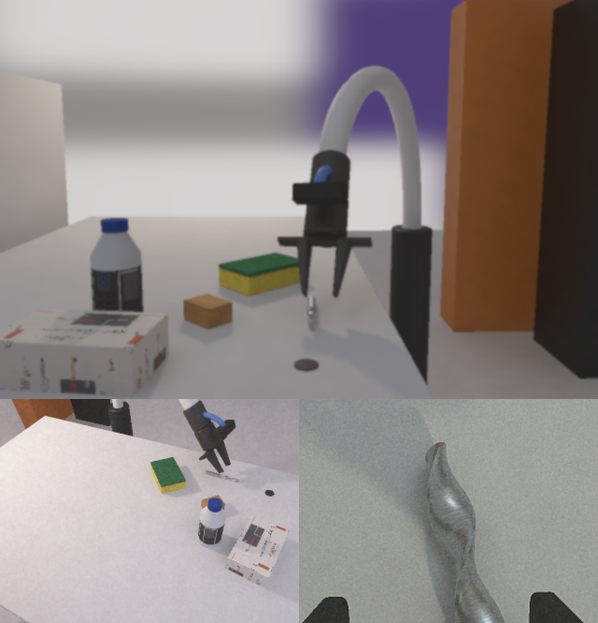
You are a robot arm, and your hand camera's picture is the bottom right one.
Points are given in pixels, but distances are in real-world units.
How far from the spot at column 516, row 585 is the spot at column 334, row 431? Answer in a sentence. They're about 6.4 centimetres apart.
Using depth, how far is the spot at column 391, row 459 from the spot at column 556, row 447? Tell me briefly. approx 4.4 centimetres
What is the distance between the camera and the spot at column 334, row 431? Answer in a sentence. It's 15.6 centimetres away.
Estimate depth: the spot at column 516, row 585. Answer in a sentence. The spot at column 516, row 585 sits about 14.0 centimetres away.
